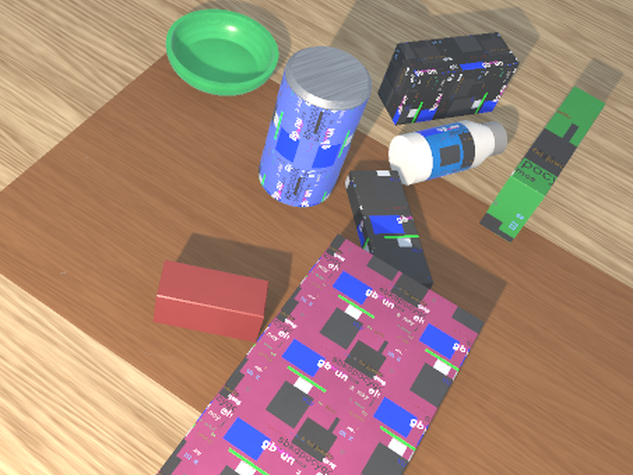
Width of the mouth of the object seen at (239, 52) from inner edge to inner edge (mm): 95 millimeters
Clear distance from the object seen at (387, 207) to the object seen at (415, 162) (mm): 8 millimeters
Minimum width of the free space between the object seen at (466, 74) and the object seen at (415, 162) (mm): 30 millimeters
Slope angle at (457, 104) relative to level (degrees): 90°
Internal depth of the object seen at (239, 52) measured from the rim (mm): 22 millimeters
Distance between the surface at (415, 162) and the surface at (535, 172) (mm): 96 millimeters
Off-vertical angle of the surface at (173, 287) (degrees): 90°
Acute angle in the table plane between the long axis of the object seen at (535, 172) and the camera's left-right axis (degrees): 57°
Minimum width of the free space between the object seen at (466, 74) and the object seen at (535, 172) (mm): 51 millimeters
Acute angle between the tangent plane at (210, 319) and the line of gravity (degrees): 0°
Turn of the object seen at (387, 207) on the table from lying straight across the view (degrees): 79°
